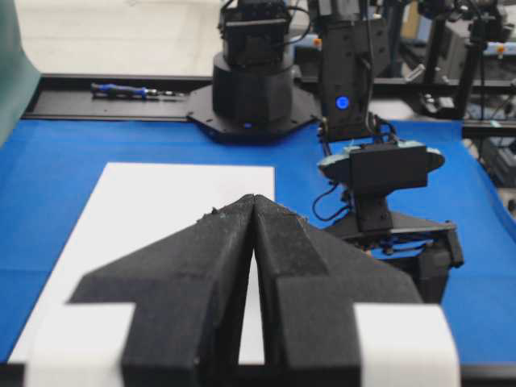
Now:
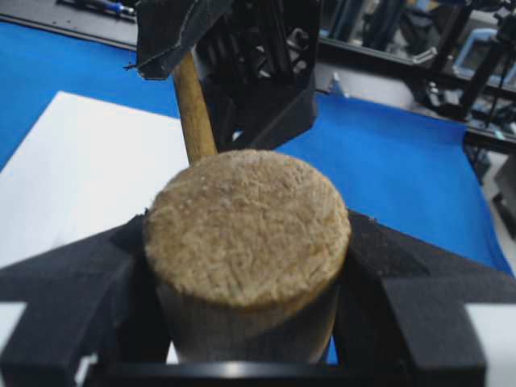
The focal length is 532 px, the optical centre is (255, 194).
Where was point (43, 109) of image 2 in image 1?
[96, 179]
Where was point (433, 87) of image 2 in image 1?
[429, 98]
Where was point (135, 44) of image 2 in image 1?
[162, 116]
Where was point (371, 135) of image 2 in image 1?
hidden
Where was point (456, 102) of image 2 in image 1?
[451, 105]
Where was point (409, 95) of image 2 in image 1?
[408, 108]
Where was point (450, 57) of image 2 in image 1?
[437, 69]
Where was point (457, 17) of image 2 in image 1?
[434, 31]
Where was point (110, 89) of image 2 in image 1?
[147, 154]
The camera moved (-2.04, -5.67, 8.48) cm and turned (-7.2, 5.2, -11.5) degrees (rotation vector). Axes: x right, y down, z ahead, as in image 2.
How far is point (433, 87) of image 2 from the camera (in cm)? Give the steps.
Same point in image 1: (429, 98)
Lens distortion: small
Without the rotation = (429, 98) rotated by (7.2, -5.2, 11.5) degrees = (403, 63)
Shift in x = 403 - 433 = -30 px
Pixels from centre = 403 - 255 = 148 px
Depth = (focal length × move right - pixels from centre × move ahead) / shift = (532 × (-2.04) - 148 × 8.48) / (-30) = (-1085.28 - 1255.04) / (-30) = -2340.32 / (-30) = 78.0 cm
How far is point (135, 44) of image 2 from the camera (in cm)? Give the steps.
Same point in image 1: (162, 116)
Lens distortion: small
Without the rotation = (162, 116) rotated by (7.2, -5.2, 11.5) degrees = (133, 21)
Shift in y = 21 - 44 = -23 px
Pixels from centre = 21 - 194 = -173 px
Depth = (focal length × move down - pixels from centre × move ahead) / shift = (532 × (-5.67) - (-173) × 8.48) / (-23) = (-3016.44 - (-1467.04)) / (-23) = -1549.4 / (-23) = 67.4 cm
